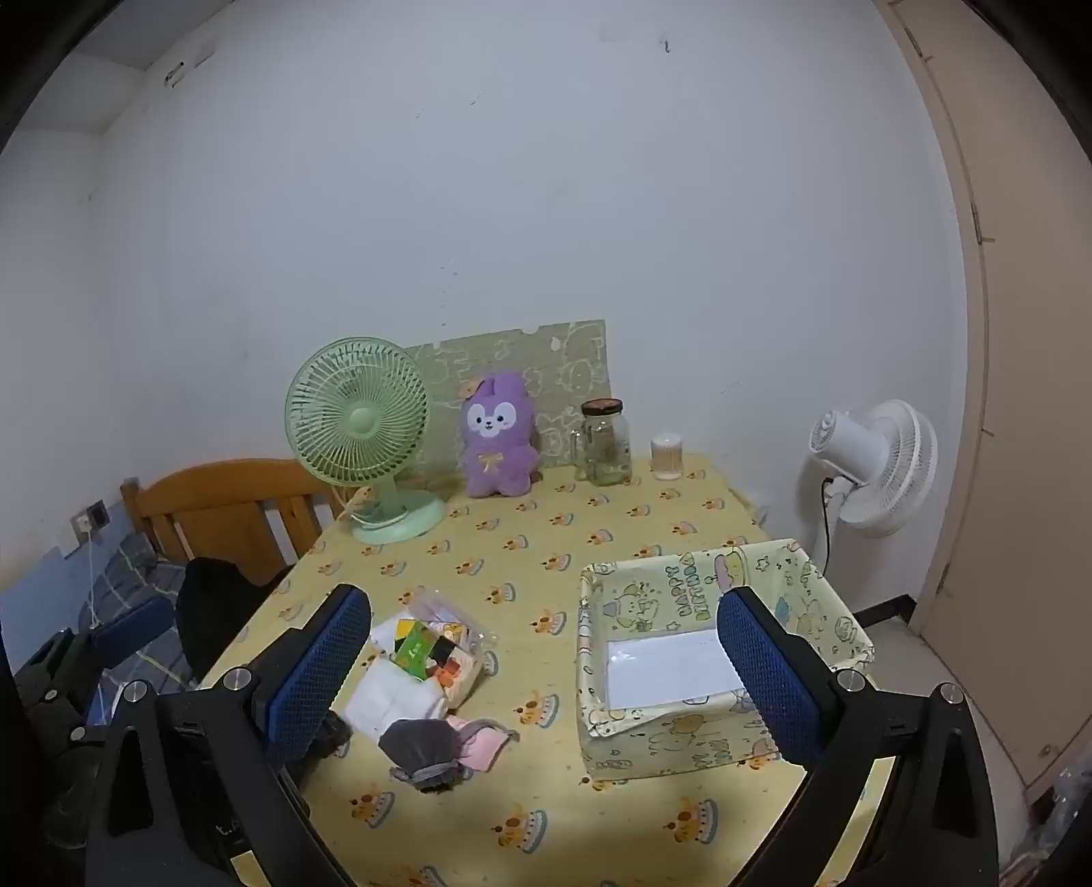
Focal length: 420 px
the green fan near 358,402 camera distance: 52.9 cm.
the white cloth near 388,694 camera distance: 30.4 cm.
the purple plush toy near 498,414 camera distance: 73.9 cm.
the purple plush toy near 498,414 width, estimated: 12.0 cm.
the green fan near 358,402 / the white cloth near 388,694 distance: 38.0 cm.
